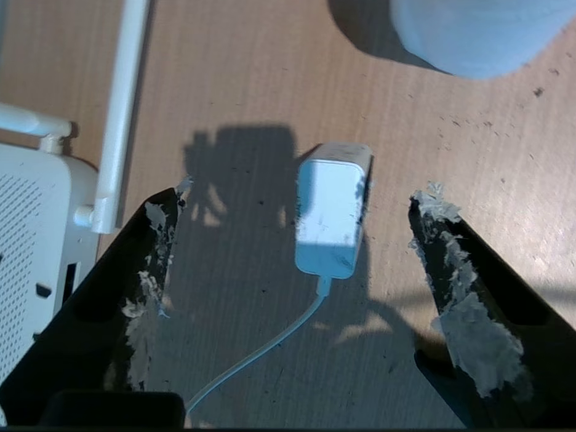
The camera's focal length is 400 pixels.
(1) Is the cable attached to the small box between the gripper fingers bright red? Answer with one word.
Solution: No
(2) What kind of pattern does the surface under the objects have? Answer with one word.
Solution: Woodgrain
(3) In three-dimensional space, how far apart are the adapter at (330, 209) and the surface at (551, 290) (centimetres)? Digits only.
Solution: 13.9
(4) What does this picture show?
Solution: A gripper with two dark, worn fingers is held over a wooden-looking surface with a small white box on a cable between them, a white device with antenna-like rods at the left and a pale rounded container at the top right.
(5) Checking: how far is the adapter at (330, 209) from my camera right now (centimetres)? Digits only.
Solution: 16.6
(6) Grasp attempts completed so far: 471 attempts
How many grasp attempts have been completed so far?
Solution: So far, 471 grasp attempts have been completed.
